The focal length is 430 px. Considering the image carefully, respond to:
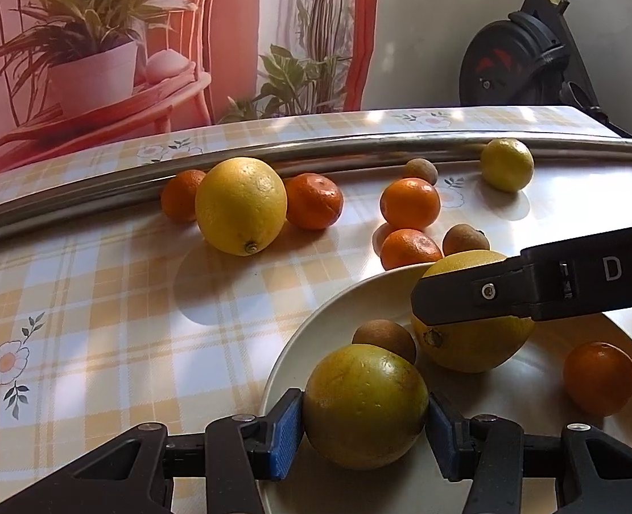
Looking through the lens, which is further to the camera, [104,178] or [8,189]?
[8,189]

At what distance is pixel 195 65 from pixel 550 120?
1.818ft

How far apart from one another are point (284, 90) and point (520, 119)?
513 millimetres

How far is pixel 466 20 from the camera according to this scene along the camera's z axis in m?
1.317

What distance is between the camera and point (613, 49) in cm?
98.4

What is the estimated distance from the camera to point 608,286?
8.2 cm

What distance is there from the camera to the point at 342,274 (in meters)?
0.247

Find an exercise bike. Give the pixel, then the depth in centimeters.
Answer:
(570, 56), 92.0 centimeters

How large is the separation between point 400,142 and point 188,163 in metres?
0.166

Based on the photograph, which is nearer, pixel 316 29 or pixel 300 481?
pixel 300 481

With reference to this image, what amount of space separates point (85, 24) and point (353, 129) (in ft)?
1.313

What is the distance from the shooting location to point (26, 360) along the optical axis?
0.191m

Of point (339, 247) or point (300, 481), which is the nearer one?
point (300, 481)

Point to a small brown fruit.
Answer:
(384,337)

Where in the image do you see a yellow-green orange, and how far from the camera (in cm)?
(366,414), 11.9 cm

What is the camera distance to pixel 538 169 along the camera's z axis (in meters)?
0.367

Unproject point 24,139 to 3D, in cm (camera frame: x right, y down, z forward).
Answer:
(-39.8, -16.7, 46.3)

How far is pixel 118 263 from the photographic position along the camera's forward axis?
251 millimetres

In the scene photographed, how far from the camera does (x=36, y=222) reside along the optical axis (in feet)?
0.879

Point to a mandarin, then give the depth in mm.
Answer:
(599, 378), 154 mm

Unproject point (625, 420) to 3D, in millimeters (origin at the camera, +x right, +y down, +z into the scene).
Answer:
(153, 79, 159)

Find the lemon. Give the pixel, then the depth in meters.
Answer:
(476, 337), 0.161 meters
